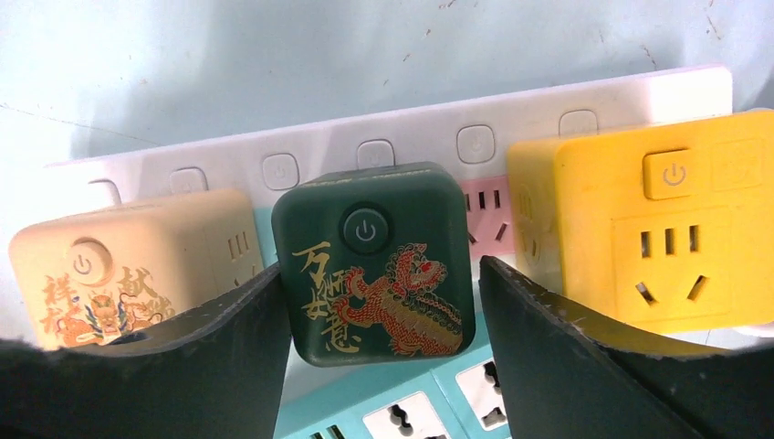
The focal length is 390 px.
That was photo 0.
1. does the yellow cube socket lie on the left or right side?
right
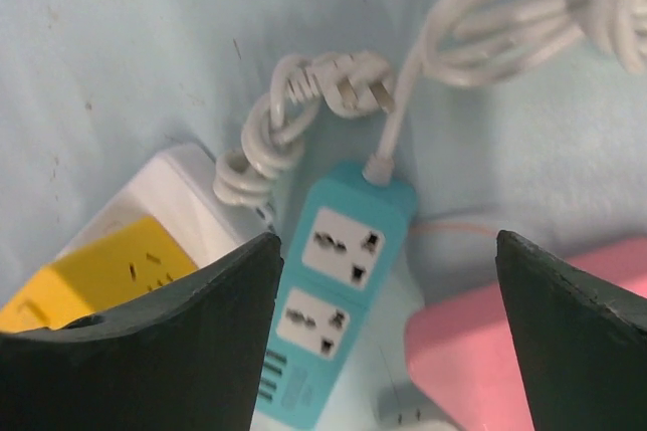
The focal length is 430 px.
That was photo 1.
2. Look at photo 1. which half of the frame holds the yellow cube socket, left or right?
left
